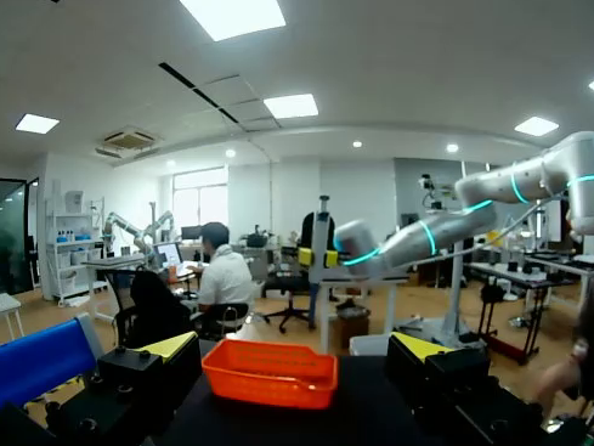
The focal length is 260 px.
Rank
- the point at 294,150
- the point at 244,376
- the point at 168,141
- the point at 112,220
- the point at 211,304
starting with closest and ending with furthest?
the point at 244,376, the point at 211,304, the point at 112,220, the point at 168,141, the point at 294,150

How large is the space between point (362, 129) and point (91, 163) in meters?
4.916

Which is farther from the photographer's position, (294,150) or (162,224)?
(294,150)

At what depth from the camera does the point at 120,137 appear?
124.70 inches

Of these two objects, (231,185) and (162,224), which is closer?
(162,224)

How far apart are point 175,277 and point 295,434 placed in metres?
1.728

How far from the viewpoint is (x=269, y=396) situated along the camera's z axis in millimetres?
443

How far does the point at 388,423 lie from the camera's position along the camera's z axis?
0.368m

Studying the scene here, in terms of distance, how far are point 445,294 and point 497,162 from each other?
11.621 ft

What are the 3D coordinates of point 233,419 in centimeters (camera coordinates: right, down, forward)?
(-12.5, 39.0, 39.3)

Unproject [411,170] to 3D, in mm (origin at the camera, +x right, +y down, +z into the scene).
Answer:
(2450, -1154, 5111)

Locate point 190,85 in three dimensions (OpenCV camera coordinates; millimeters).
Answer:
(-1102, -1465, 2271)

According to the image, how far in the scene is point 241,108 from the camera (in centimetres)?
303.1

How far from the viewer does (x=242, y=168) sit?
5.404m

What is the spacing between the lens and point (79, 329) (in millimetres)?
230

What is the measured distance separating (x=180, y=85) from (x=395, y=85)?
2.290 metres

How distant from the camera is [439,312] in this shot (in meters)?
2.820

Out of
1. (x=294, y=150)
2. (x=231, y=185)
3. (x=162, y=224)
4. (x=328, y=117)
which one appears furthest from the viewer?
(x=231, y=185)

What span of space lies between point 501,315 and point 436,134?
2835 mm

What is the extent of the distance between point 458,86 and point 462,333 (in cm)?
257.7

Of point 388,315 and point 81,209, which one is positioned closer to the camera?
point 388,315

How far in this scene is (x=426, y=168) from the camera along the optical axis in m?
5.064

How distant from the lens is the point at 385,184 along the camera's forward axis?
518.5 centimetres
